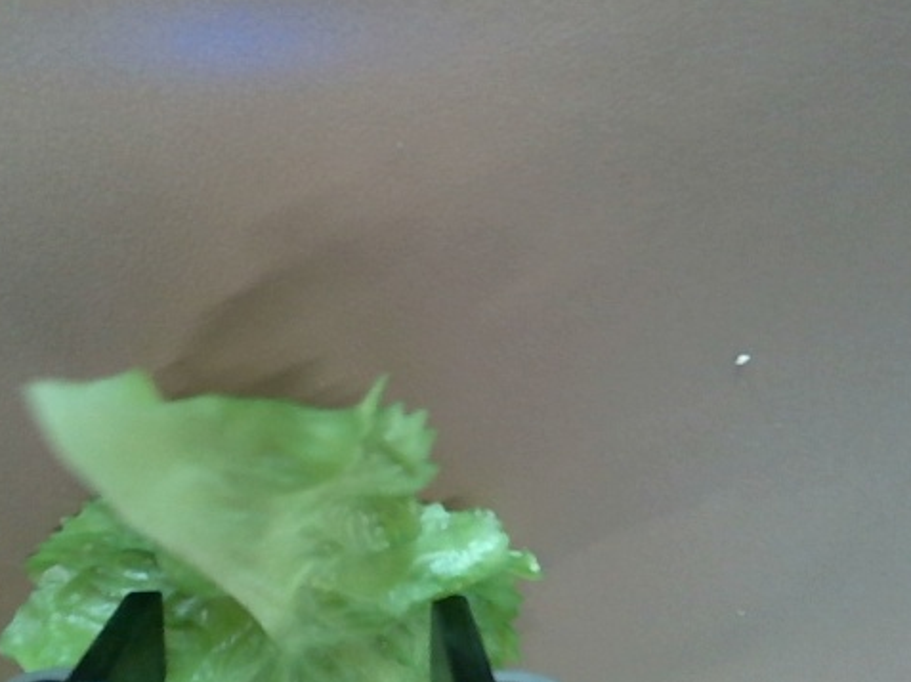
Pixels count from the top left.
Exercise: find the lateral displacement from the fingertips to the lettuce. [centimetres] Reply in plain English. I'd say 0.2 centimetres left.
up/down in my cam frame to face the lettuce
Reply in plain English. Direction: up.
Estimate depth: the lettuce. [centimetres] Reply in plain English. Somewhere near 12.6 centimetres.
